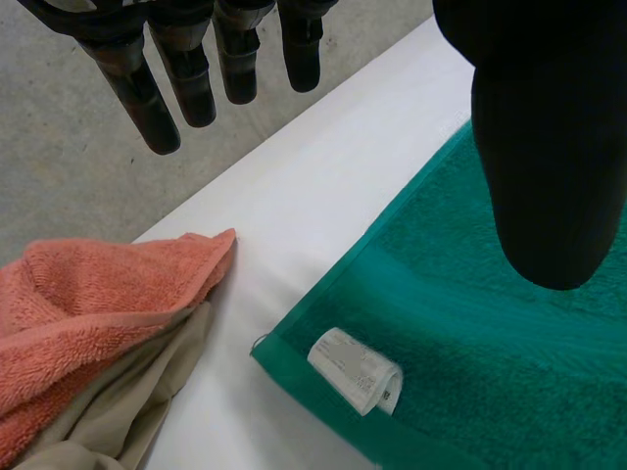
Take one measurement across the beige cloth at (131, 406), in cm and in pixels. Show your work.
Actual size ~ 4.9 cm
Edge pixels: (100, 376), (156, 430)
Size in pixels = sqrt((156 - 100)**2 + (430 - 376)**2) = 78 px
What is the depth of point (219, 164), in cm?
67.0
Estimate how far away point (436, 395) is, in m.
0.174
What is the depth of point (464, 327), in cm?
19.4
